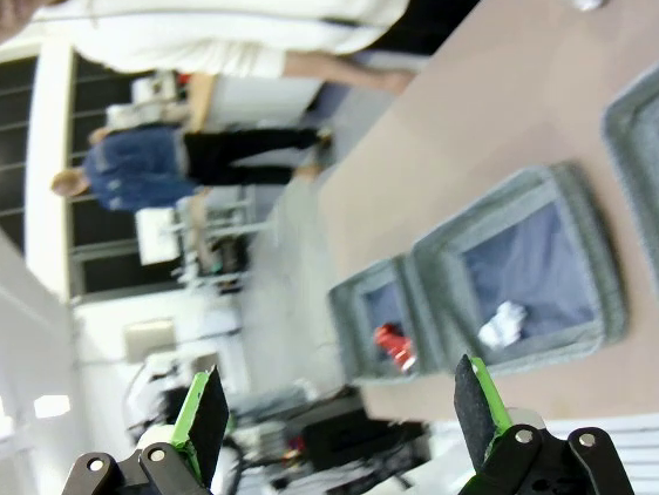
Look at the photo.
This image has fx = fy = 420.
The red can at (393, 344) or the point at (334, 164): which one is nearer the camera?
the red can at (393, 344)
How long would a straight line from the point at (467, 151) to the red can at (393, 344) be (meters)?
0.384 meters
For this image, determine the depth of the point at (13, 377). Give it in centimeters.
272.1 centimeters
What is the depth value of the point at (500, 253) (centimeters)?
59.1 centimeters
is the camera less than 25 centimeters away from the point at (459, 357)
no
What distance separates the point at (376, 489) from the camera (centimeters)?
80.3 centimeters
